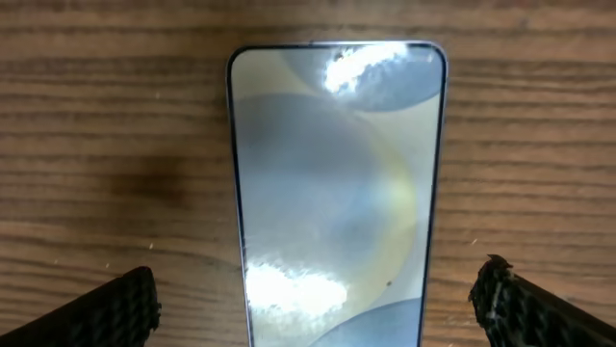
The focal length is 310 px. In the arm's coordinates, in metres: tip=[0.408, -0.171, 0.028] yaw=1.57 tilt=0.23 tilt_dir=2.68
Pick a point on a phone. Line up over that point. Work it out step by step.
Phone: at (337, 102)
Spot straight below the gripper: (298, 241)
Gap right in the image ≈ 0.014 m
Gap up in the image ≈ 0.054 m
Image right, in the arm's axes = (cos(yaw), sin(yaw)) = (cos(1.57), sin(1.57)) = (0.001, 1.000)
Image up, in the arm's axes = (-sin(yaw), cos(yaw)) = (-1.000, 0.001)
Move = gap right × image right + gap up × image up = 0.014 × (0.001, 1.000) + 0.054 × (-1.000, 0.001) = (-0.054, 0.014) m
New position = tip + move = (0.408, -0.171) + (-0.054, 0.014) = (0.354, -0.157) m
Distance to move = √((-0.054)² + 0.014²) = 0.056 m
Lined up before moving (within 0.02 m)? 0.056 ≥ 0.02, so no
